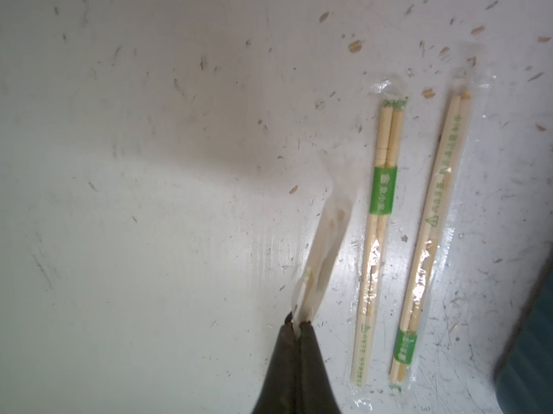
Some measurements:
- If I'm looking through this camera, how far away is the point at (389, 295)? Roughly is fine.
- 16 cm or so.
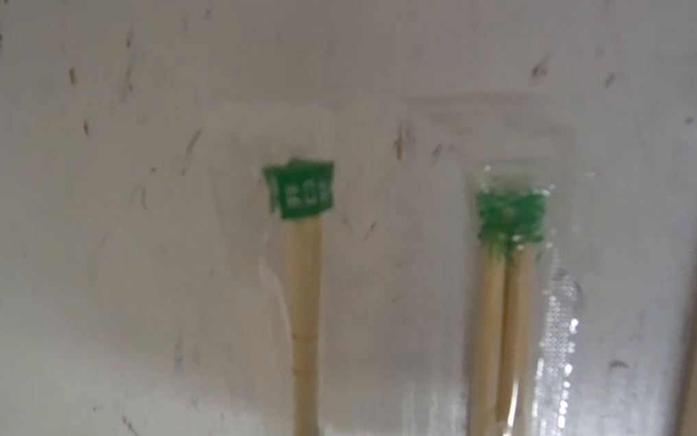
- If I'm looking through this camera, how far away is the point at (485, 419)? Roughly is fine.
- 10 cm or so.
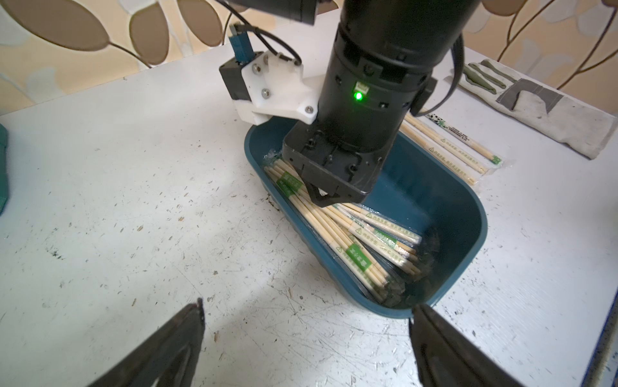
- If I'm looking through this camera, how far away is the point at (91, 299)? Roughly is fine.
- 21 cm or so.
